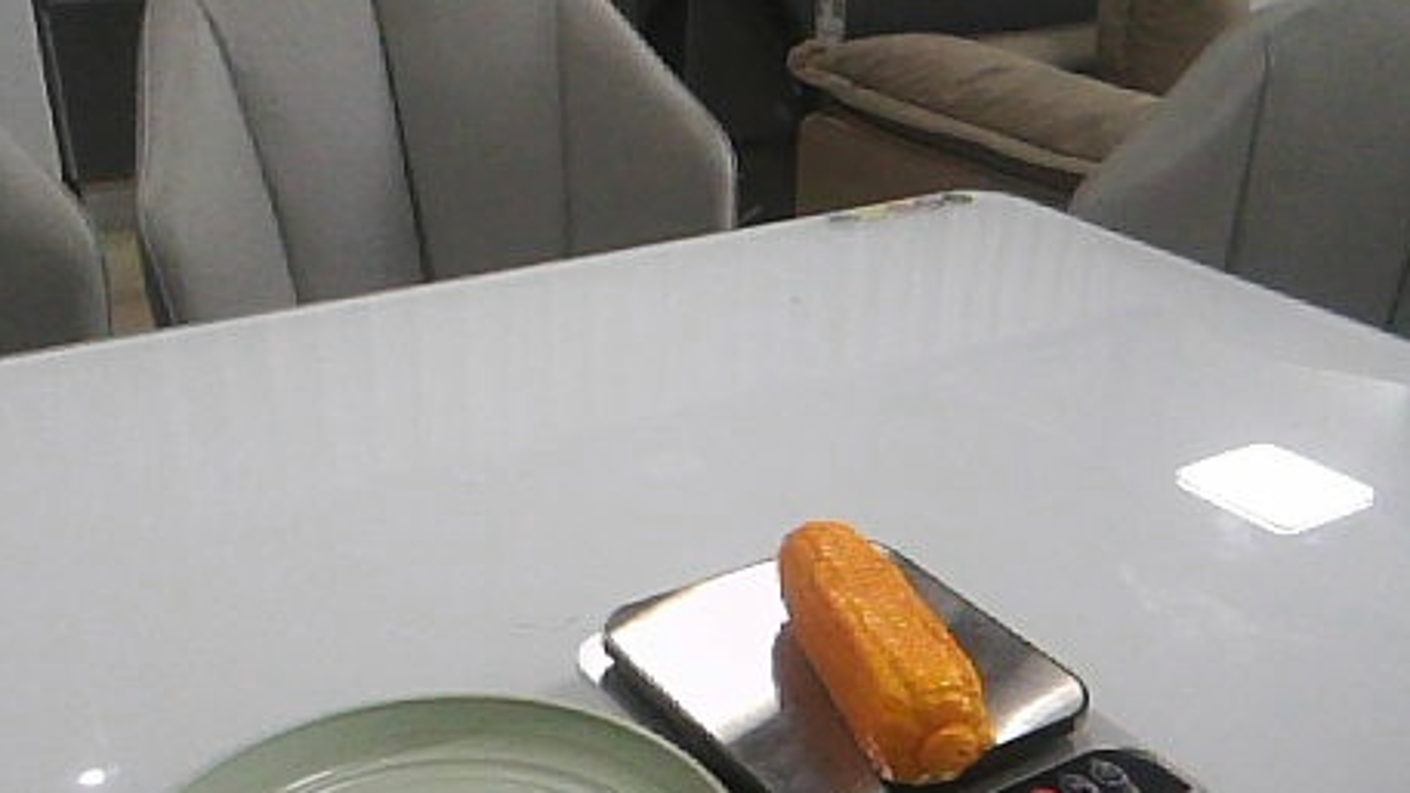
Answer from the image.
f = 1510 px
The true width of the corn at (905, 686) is 4 cm.
